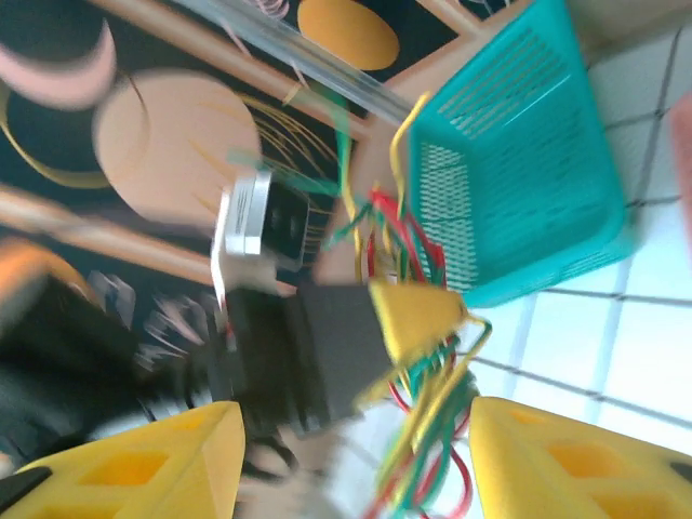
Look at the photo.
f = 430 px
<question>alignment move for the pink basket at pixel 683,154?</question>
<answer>Move 264 mm to the right and 1 mm up.</answer>
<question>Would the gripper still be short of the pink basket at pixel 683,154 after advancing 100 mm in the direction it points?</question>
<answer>Yes.</answer>
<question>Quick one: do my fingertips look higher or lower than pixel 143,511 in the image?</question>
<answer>In the image, the fingertips appear higher than pixel 143,511.</answer>
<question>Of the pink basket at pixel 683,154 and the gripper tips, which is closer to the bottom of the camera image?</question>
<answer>The gripper tips are nearer the bottom of the camera image than the pink basket at pixel 683,154.</answer>
